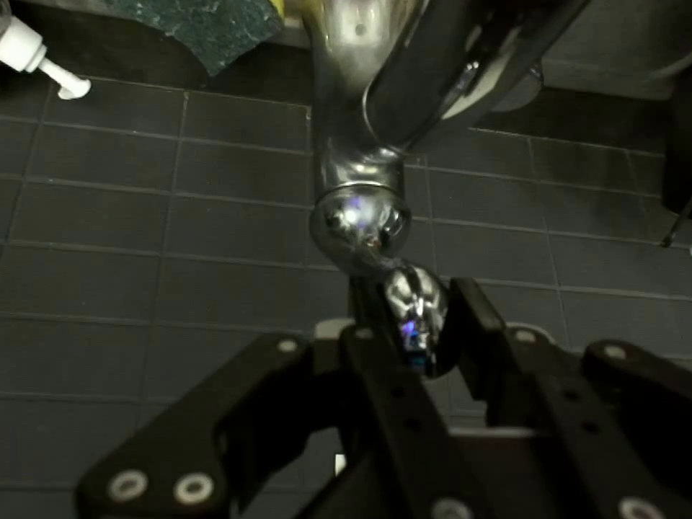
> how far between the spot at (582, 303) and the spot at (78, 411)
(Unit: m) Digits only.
0.371
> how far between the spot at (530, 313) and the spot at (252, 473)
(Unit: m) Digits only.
0.348
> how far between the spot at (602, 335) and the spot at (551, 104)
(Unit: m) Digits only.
0.194
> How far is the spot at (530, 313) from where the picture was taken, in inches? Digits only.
16.3
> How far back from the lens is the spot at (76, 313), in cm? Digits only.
33.5
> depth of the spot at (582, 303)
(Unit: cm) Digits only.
42.8
